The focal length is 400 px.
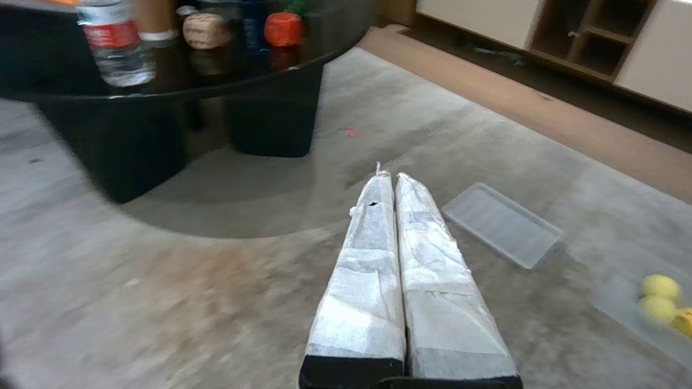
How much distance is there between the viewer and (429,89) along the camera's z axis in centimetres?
161.8

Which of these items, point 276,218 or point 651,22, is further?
point 651,22

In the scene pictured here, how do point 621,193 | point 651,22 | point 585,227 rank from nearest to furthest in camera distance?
1. point 585,227
2. point 621,193
3. point 651,22

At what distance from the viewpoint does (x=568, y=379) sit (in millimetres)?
753

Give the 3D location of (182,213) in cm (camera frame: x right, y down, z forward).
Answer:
(-42.7, 5.2, 104.8)

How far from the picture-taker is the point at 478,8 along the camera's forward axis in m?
1.79

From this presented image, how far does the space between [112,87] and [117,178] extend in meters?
0.43

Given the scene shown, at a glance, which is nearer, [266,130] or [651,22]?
[266,130]

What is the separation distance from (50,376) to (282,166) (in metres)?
0.73

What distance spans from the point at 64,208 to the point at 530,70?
6.012 ft

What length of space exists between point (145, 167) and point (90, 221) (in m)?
0.19

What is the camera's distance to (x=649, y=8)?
131.4 centimetres

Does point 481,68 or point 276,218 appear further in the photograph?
point 481,68

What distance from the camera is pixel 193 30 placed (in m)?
0.74

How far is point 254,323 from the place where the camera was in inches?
32.22

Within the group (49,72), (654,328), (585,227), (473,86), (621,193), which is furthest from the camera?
(473,86)

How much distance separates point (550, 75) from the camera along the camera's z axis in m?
1.77

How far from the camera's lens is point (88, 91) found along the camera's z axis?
62.7 centimetres

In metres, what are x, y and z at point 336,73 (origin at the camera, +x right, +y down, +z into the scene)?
(-0.042, -0.506, 1.693)

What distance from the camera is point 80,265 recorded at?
912 millimetres

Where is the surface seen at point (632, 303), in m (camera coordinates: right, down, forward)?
(0.626, 0.240, 0.846)

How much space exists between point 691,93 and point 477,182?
0.84 m

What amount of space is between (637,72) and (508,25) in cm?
54.2
